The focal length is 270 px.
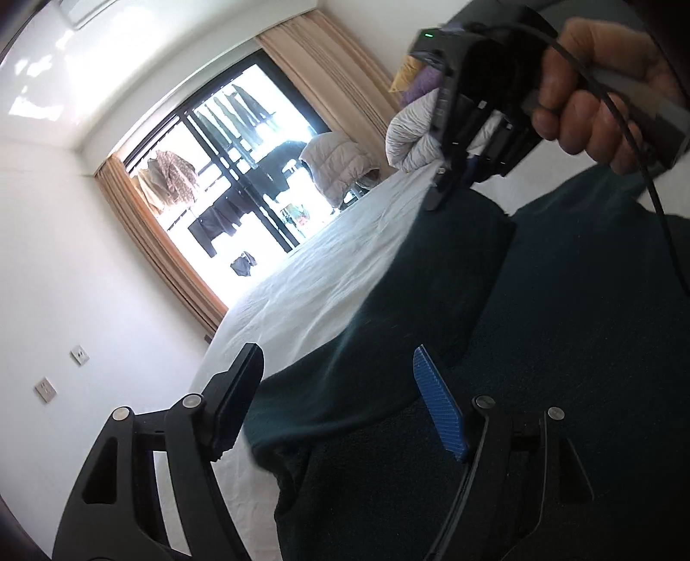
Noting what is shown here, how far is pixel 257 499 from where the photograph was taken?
193 mm

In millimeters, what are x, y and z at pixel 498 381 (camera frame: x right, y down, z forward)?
(118, 75, 159)

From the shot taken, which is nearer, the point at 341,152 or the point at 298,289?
the point at 298,289

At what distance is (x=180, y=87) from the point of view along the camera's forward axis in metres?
1.73

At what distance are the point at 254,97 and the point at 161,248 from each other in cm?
189.3

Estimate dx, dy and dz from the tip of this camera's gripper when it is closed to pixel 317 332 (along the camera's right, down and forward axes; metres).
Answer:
(-0.033, 0.055, 0.307)

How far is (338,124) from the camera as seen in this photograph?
2.08 meters

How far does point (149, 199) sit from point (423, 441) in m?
3.35

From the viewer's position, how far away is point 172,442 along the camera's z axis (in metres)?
0.05

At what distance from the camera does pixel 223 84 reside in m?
2.01

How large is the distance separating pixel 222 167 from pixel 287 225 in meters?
0.87

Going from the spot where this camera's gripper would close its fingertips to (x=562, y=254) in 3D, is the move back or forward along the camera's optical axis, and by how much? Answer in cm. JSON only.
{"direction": "forward", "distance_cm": 6.3}

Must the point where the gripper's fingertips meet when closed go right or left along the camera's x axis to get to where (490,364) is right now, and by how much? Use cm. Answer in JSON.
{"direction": "right", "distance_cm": 12.0}

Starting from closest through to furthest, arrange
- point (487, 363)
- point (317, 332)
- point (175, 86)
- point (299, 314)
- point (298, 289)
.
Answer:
1. point (487, 363)
2. point (317, 332)
3. point (299, 314)
4. point (298, 289)
5. point (175, 86)

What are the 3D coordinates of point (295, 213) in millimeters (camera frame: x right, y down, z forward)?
(-538, -820, 3310)

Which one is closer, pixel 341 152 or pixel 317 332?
pixel 317 332

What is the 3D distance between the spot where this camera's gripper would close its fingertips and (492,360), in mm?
135

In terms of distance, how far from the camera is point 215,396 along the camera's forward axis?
7.6 cm

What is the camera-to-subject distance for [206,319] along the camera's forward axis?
7.252ft

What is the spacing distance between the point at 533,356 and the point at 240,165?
2.96 meters

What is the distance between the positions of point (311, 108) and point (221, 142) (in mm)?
966

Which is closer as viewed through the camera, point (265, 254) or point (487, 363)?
point (487, 363)

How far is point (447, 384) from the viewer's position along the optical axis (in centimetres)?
8.4

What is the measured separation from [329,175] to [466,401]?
2.14 meters

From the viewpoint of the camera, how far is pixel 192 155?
2.70m

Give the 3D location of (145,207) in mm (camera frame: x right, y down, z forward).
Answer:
(-1741, -640, 1909)

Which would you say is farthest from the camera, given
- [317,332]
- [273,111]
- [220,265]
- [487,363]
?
[220,265]
